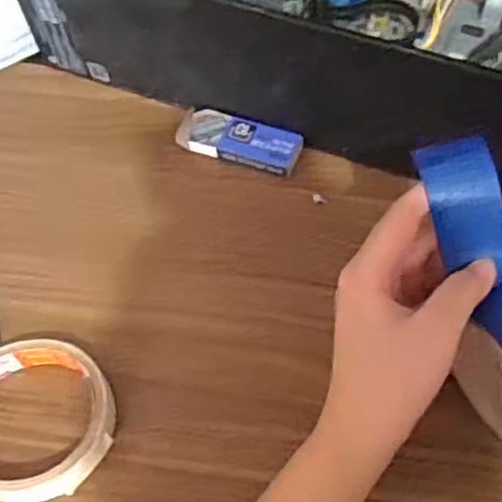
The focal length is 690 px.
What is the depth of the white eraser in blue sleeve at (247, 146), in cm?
46.5
